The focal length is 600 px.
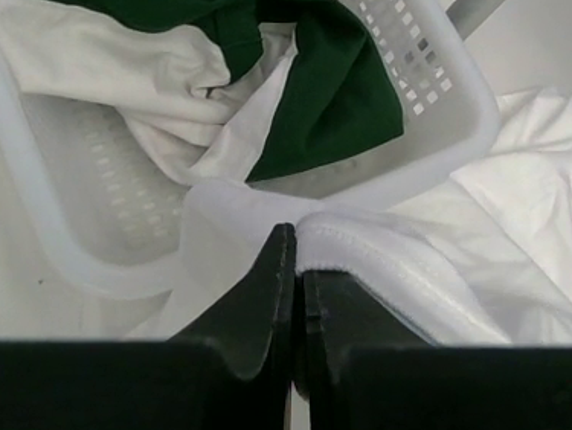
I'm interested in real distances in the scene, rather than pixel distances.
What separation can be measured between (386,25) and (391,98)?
6.4 cm

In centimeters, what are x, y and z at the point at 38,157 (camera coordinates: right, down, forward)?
(-10.7, -2.5, 26.0)

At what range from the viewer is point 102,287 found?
9.78 inches

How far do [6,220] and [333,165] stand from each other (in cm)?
19.4

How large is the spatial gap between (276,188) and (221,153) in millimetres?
52

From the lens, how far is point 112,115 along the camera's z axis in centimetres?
38.2

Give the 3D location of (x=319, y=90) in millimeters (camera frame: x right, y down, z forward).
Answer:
(19, -70, 330)

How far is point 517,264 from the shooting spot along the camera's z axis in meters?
0.39

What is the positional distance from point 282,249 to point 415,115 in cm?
28.3

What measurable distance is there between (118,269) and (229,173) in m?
0.10

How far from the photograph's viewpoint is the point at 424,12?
0.36 m

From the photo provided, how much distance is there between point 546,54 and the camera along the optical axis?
53.1 centimetres

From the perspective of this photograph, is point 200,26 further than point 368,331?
Yes

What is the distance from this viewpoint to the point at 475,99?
0.35 meters

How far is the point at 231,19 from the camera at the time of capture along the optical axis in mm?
328

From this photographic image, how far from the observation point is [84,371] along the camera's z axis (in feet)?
0.11

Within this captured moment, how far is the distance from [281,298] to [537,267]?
0.33 metres

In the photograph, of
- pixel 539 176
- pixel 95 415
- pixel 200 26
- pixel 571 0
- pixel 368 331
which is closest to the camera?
pixel 95 415

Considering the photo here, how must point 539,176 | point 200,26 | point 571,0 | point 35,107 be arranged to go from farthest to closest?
point 571,0 > point 539,176 > point 200,26 > point 35,107

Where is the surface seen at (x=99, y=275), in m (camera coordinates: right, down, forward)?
(-0.076, 0.024, 0.249)

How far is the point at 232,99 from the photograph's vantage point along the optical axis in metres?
0.35

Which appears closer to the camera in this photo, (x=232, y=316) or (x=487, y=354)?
(x=487, y=354)

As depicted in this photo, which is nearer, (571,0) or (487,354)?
(487,354)
